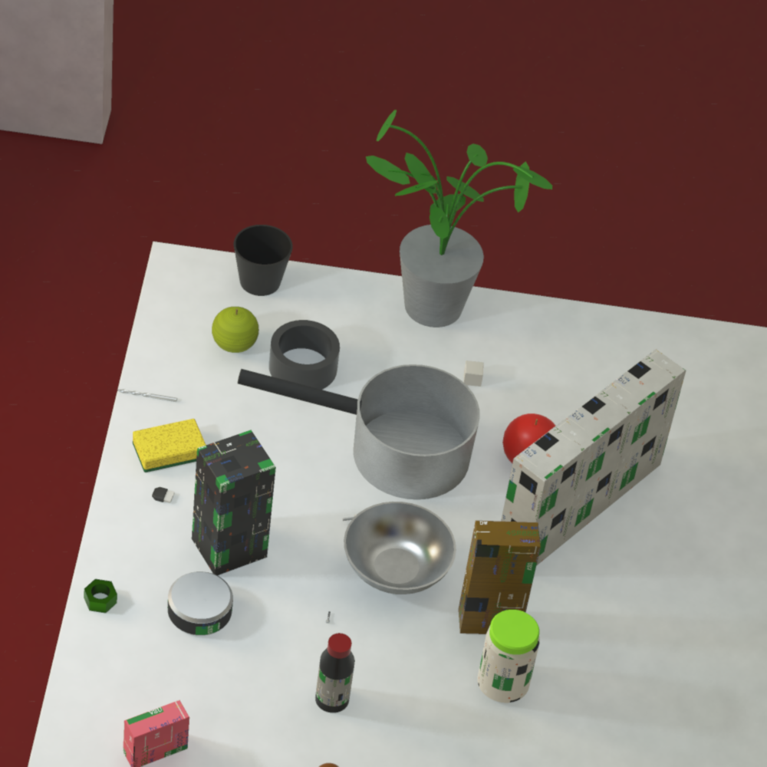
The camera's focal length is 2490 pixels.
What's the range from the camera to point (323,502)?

The camera is 342 cm from point (323,502).

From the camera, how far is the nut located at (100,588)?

That's 327 cm.

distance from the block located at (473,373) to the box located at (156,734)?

Just about 79 cm.

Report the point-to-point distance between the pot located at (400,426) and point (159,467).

Looks like 35 cm.

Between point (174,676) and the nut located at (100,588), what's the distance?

Around 16 cm.

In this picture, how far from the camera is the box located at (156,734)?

It's about 306 cm away.

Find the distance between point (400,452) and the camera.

That's 337 cm.

